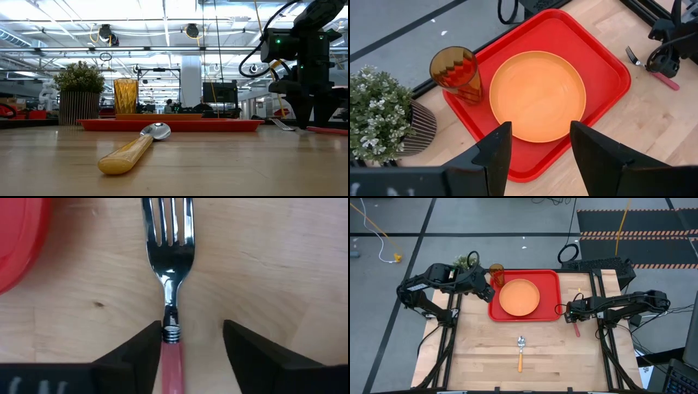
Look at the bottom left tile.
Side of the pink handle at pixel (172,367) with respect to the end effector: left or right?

For alignment with the pink handle at pixel (172,367), the direction of travel is left.

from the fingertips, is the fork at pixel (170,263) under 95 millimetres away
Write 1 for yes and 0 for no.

1

